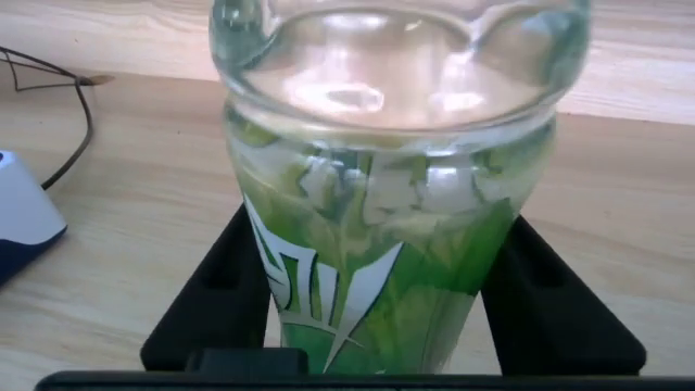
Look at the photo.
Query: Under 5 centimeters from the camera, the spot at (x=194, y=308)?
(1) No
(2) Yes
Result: (1) No
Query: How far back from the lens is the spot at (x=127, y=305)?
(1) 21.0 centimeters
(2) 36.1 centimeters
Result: (1) 21.0 centimeters
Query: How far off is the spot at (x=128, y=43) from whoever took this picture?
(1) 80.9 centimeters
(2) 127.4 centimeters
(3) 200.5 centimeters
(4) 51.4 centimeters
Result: (4) 51.4 centimeters
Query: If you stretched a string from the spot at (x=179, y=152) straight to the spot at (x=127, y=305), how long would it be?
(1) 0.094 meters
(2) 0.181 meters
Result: (2) 0.181 meters
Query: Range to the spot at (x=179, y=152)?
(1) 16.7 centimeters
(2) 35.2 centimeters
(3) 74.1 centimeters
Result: (2) 35.2 centimeters
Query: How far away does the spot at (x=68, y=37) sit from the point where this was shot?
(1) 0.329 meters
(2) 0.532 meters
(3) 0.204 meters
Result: (2) 0.532 meters
